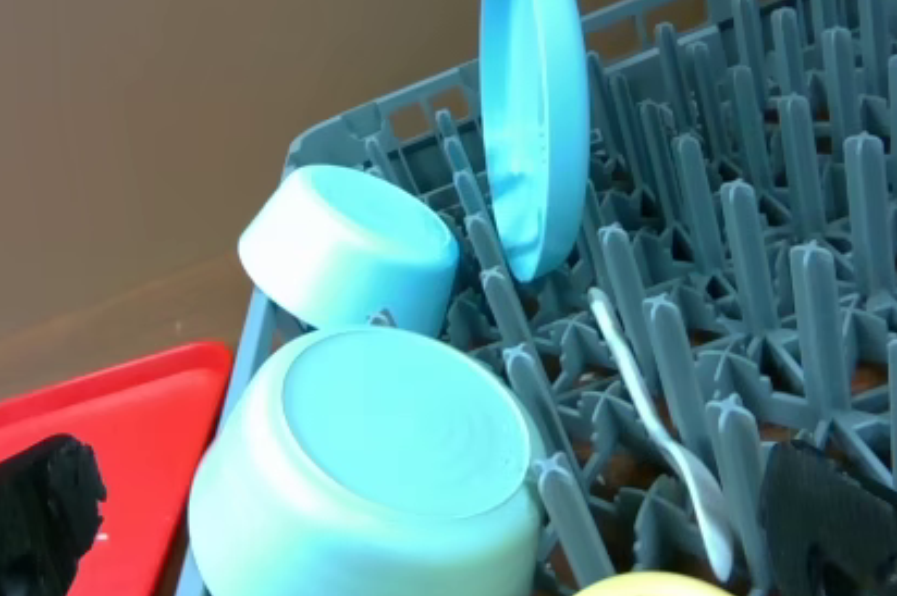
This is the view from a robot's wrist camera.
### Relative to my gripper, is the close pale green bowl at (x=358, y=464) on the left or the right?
Left

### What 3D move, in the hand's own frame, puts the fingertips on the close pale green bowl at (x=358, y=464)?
Left by 2.0 cm, then down by 7.6 cm, then forward by 8.0 cm

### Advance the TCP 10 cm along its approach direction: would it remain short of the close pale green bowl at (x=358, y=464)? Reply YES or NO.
NO

